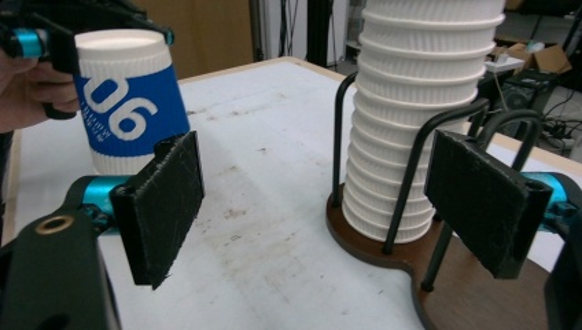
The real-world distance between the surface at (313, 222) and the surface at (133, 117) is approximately 0.172 metres.
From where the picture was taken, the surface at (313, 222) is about 0.278 metres away.
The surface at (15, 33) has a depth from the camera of 0.162 metres.
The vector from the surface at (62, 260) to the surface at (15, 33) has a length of 0.178 metres.
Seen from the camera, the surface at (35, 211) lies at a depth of 0.297 metres.
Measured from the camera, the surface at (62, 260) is 0.053 metres away.
